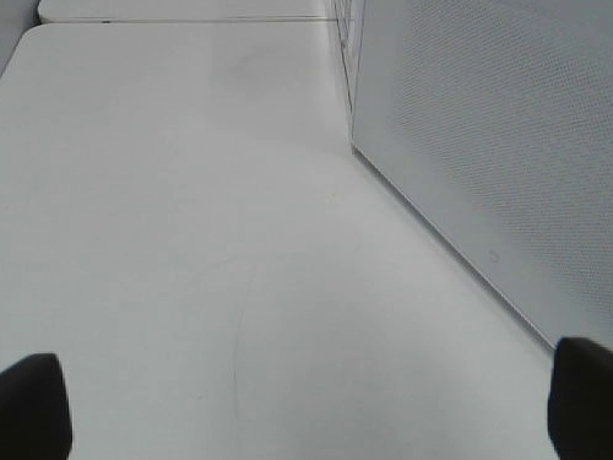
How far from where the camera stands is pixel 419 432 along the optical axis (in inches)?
14.53

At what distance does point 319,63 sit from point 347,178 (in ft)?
0.579

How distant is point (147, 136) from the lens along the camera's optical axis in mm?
555

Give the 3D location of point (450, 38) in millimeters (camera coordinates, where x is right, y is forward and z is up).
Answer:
(91, 384, 121)

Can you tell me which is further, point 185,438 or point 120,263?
point 120,263

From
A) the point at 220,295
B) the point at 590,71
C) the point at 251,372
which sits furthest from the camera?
the point at 220,295

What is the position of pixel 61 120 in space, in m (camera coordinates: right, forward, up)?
(-0.230, 0.571, 0.103)

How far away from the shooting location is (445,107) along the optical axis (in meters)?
0.412

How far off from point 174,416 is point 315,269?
14.6cm

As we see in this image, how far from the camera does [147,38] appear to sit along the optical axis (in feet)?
2.187

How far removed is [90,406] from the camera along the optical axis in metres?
0.379

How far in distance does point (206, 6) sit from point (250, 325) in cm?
45.0

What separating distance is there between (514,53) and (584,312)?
159mm

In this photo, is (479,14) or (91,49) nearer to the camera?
(479,14)

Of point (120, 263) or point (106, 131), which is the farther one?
point (106, 131)

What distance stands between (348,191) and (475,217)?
0.118 meters

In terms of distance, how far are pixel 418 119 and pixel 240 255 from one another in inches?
6.59

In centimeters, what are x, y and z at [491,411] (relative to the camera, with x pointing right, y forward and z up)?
(11.4, 37.9, -11.2)

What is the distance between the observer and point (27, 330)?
41.6 centimetres

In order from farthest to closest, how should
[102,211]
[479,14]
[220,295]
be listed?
[102,211], [220,295], [479,14]

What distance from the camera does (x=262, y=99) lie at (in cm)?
59.4

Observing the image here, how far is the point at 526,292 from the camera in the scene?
16.14 inches

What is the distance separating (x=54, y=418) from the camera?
0.114 metres
